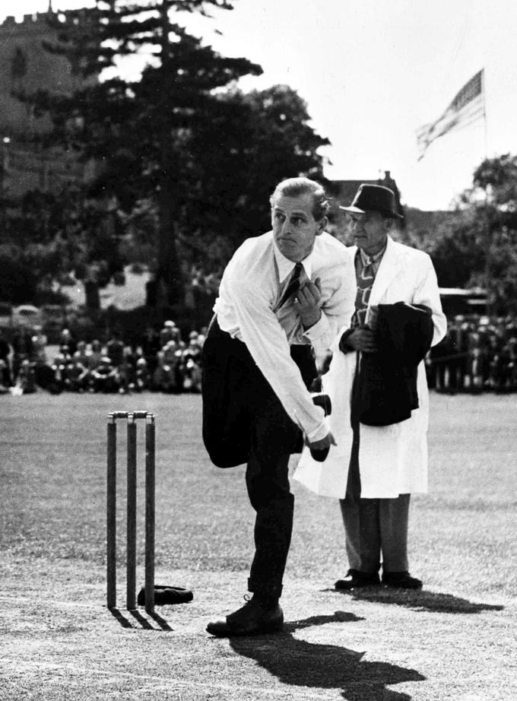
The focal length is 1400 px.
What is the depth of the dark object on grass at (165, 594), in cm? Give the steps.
Endpoints: (137, 596), (193, 594)
True size ≈ 28.4 cm
Size in the image = √((193 − 137)² + (596 − 594)²) = 56 px
Distance from the camera = focal length × true size / size in the image = 1400 × 28.4 / 56 = 710.0 cm
